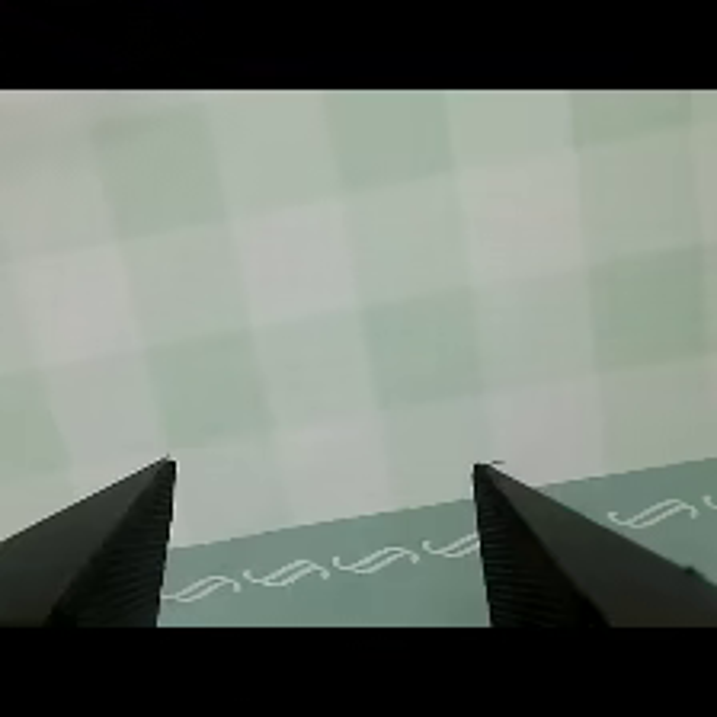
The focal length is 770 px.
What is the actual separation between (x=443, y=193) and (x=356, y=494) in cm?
11.3

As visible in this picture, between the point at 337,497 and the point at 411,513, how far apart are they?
0.028m

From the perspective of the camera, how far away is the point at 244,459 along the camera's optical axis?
0.286 meters

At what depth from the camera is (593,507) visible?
0.937 ft

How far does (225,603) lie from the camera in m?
0.300

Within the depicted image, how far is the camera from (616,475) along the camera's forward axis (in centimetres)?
28.2

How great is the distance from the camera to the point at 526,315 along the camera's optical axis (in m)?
0.269

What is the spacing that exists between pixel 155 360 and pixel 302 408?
0.183 ft

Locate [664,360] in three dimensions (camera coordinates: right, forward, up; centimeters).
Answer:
(11.7, 27.1, 0.4)

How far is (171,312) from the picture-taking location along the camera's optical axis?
27.3 cm

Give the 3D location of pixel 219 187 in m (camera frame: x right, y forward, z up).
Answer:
(-0.039, 0.262, 0.063)

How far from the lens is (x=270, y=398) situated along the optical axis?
0.917ft

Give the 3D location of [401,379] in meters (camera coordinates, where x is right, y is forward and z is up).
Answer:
(0.024, 0.276, -0.003)

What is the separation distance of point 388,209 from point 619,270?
8.2cm

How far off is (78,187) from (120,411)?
81 mm

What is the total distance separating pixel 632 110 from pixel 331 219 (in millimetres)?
105

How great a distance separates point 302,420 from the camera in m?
0.281

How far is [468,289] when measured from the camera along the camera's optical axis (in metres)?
0.268
